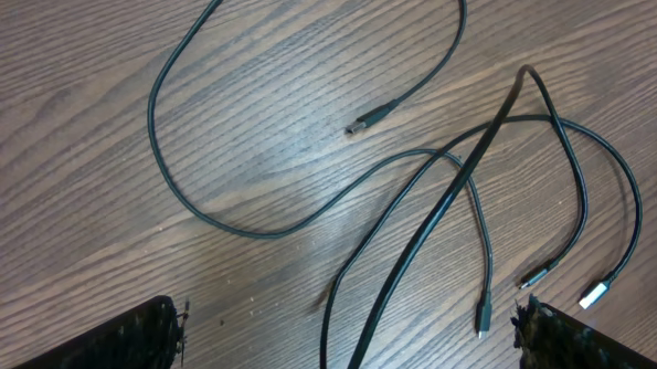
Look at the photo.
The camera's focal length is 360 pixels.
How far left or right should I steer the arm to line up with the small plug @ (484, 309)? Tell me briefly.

Something like 11.3 cm to the right.

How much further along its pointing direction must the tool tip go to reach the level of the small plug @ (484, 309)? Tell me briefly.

16.3 cm more.

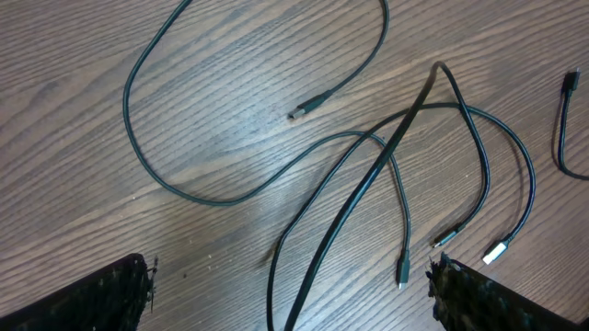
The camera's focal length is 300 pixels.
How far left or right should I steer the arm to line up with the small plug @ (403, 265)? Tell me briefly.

Something like 11.3 cm to the right.

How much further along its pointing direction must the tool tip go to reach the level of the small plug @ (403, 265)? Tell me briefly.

16.3 cm more.

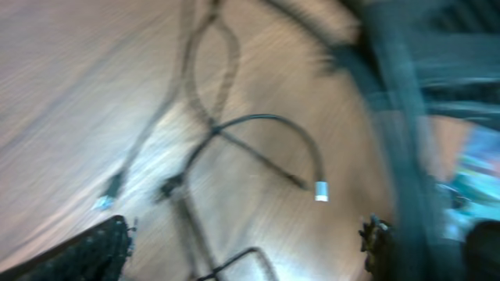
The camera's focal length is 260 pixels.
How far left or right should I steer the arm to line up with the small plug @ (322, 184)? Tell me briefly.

Something like 10.6 cm to the right.

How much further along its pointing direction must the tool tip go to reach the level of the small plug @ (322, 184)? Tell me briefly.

24.1 cm more.

